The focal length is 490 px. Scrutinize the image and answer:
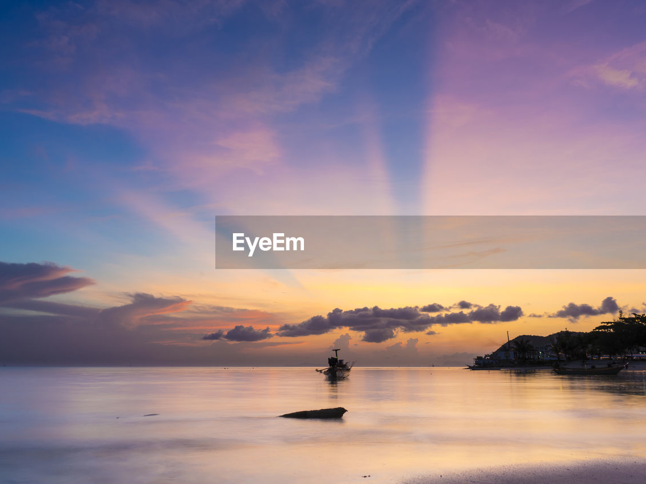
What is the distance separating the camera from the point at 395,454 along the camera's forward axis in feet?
81.6

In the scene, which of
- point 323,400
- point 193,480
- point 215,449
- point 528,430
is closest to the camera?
point 193,480

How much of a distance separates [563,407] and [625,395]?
640 inches

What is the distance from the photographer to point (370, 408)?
5017 cm

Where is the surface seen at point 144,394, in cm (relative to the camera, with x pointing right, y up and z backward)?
(-2903, -2494, -7922)

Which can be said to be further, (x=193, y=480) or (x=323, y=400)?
(x=323, y=400)

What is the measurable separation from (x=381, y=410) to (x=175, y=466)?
2875 centimetres

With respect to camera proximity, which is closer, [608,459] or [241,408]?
[608,459]

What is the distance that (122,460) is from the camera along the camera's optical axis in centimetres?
2551

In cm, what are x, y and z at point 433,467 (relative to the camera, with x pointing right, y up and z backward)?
(486, -996, -2131)

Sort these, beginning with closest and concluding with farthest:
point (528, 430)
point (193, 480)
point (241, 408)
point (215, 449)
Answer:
point (193, 480)
point (215, 449)
point (528, 430)
point (241, 408)

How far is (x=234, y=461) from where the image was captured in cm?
2455

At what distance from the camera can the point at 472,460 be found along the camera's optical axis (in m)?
22.9

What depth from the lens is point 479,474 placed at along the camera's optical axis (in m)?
19.4

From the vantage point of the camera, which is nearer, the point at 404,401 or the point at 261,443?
the point at 261,443

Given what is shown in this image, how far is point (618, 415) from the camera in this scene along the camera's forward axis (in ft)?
129

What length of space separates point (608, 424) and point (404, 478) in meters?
23.3

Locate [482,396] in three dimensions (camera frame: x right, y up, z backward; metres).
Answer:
(22.99, -22.47, -70.20)

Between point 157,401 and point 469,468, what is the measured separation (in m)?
53.0

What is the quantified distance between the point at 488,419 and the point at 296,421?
54.7 ft

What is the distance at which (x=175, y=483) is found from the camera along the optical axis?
66.4 feet

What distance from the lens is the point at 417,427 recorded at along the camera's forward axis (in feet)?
119

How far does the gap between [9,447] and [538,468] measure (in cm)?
3131
